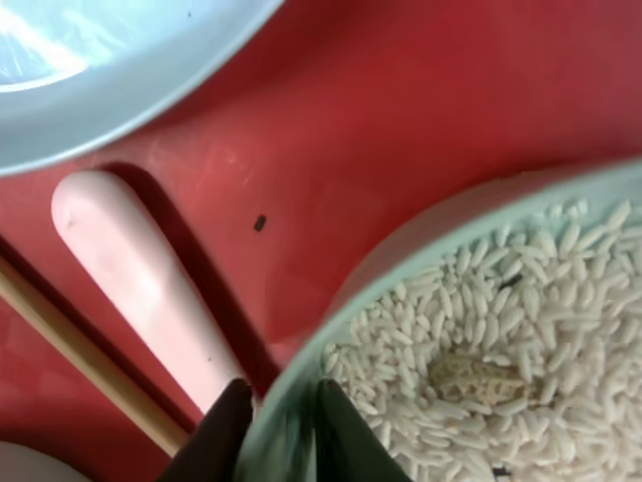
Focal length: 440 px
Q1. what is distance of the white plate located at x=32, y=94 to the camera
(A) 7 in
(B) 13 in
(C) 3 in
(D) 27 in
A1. C

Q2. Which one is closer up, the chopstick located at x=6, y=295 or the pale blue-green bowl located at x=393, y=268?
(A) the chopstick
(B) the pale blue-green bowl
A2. B

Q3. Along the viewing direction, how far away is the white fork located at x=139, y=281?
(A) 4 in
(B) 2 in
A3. A

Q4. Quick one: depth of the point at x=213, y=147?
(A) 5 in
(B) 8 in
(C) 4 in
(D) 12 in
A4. C

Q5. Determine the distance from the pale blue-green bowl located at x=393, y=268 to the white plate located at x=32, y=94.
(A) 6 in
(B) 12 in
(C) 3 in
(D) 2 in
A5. C

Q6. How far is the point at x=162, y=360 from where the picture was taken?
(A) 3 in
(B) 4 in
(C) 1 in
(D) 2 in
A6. B

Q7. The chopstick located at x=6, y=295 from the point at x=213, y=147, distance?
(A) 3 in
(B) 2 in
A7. A

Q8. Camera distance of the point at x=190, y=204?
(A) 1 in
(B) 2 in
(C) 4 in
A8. C

